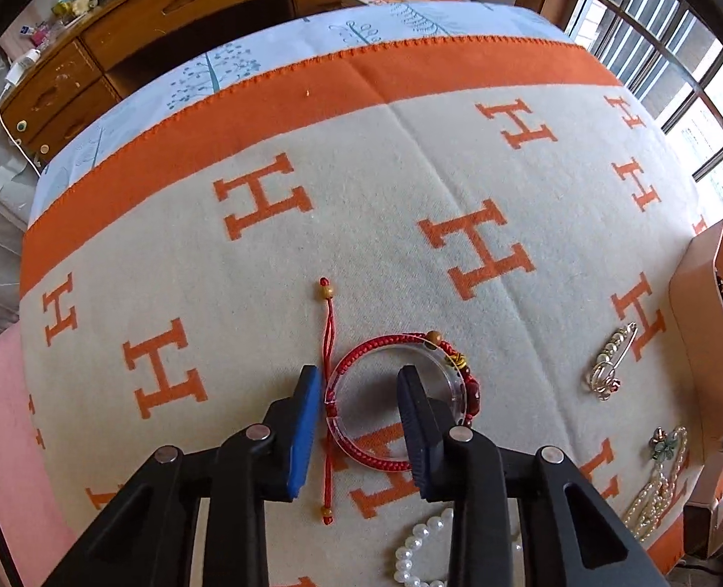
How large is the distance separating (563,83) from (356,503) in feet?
1.129

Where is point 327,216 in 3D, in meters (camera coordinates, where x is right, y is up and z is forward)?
(-0.017, 0.038, 0.148)

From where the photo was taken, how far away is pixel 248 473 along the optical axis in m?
0.061

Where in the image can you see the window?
[677,67]

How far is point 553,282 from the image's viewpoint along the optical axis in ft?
0.452

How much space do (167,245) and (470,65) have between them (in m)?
0.249

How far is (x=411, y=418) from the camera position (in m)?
0.091

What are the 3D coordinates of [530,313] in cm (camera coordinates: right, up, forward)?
(8.3, -0.9, 13.4)

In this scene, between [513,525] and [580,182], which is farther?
[580,182]

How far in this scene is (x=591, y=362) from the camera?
0.415 feet

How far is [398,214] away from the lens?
0.148m

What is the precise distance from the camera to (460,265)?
140mm

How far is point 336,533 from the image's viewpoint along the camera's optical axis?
0.110 meters

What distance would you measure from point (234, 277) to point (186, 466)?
95mm

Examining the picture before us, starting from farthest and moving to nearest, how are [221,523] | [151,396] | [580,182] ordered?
[580,182] → [151,396] → [221,523]

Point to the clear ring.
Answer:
(450, 383)

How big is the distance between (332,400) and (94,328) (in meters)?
0.153

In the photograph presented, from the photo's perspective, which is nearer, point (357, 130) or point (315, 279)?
point (315, 279)

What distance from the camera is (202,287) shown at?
5.51 inches
